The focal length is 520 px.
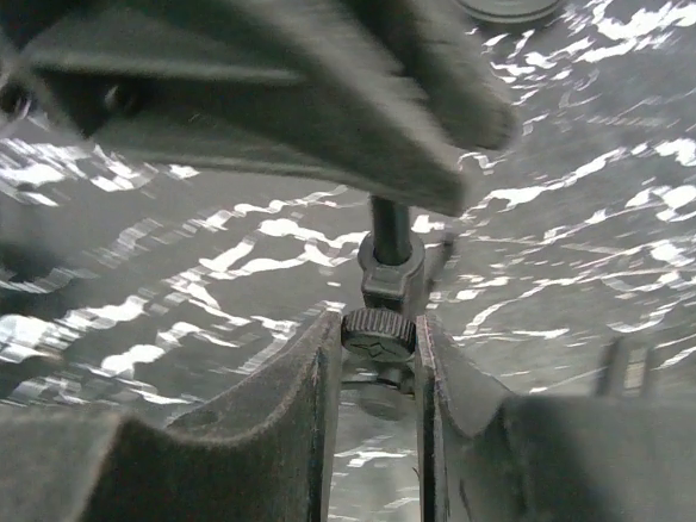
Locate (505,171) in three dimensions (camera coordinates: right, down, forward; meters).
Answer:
(0.110, -0.063, 0.351)

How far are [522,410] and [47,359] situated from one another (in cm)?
34.6

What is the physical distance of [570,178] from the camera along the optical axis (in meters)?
0.342

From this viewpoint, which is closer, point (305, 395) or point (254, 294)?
point (305, 395)

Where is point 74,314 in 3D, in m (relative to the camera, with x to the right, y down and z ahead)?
(-0.166, 0.032, 0.335)

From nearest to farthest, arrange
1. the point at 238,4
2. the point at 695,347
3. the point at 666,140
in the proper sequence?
the point at 238,4
the point at 695,347
the point at 666,140

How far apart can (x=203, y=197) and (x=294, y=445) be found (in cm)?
30.5

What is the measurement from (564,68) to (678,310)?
0.213 meters

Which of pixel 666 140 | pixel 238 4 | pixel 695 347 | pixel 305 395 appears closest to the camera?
pixel 238 4

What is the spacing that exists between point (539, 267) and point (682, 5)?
30.3 centimetres

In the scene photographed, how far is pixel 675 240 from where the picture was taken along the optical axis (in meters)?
0.310

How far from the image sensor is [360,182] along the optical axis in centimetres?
10.1

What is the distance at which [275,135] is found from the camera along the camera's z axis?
0.336 feet

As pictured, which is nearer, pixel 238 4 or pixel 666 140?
pixel 238 4

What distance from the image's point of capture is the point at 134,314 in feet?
1.081

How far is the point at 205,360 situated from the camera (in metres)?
0.309

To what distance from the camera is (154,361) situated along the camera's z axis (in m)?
0.313

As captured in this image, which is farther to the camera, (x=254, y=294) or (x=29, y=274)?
(x=29, y=274)

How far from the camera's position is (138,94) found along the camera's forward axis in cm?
11.0

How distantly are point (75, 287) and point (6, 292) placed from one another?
4.4 cm

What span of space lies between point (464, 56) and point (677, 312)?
0.899 ft

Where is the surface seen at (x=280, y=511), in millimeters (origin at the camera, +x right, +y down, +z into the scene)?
(-10, 37, 77)

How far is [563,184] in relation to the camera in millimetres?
340
